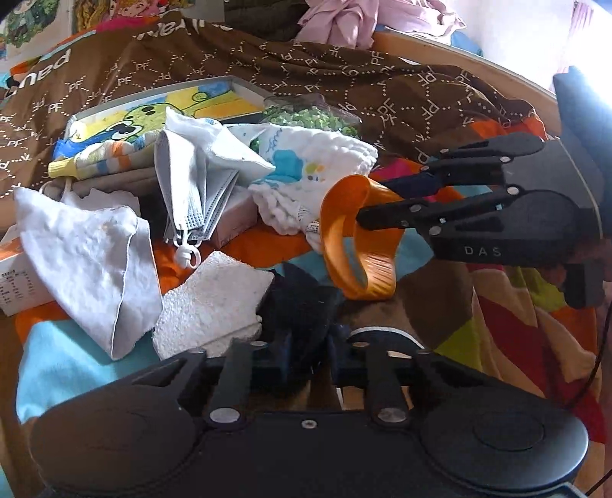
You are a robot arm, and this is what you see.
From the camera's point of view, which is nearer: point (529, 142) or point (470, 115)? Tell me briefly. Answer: That would be point (529, 142).
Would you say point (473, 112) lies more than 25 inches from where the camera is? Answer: No
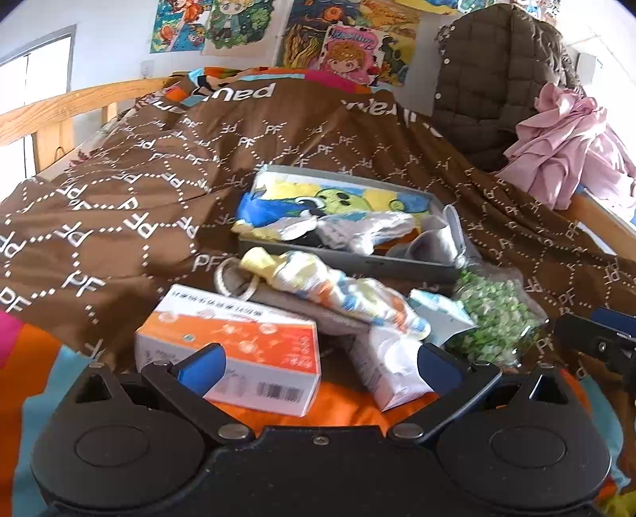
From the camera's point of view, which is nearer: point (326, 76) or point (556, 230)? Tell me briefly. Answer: That would be point (556, 230).
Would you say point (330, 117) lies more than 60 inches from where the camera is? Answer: No
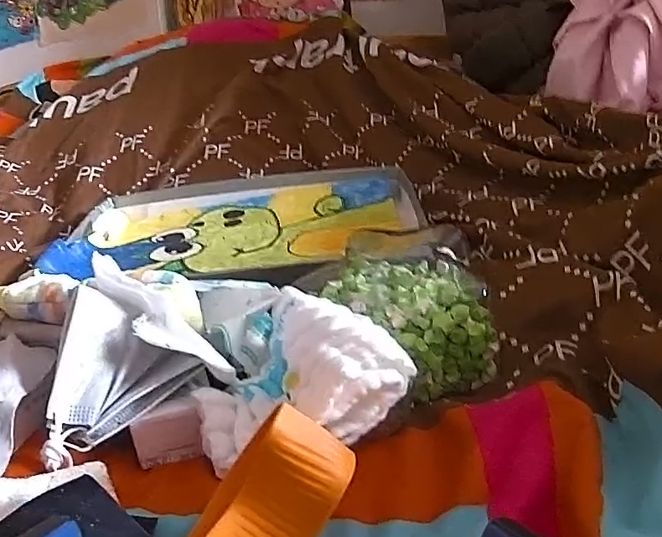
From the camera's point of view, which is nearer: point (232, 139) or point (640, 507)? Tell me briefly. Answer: That would be point (640, 507).
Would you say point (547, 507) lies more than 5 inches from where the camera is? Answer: Yes
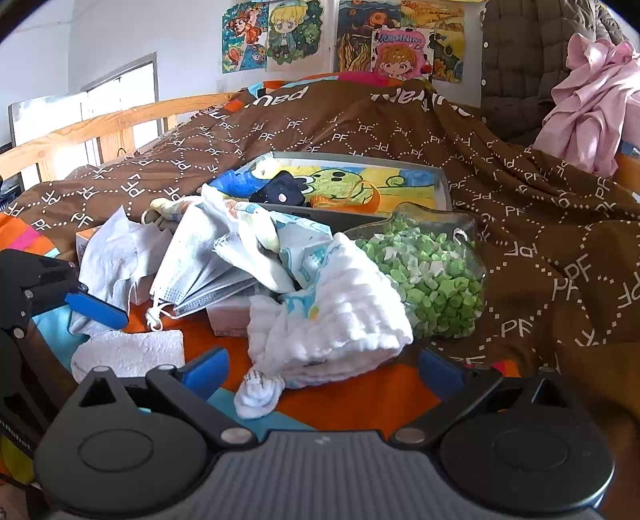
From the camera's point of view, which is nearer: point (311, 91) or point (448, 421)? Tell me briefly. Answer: That would be point (448, 421).
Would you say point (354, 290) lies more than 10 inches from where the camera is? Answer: No
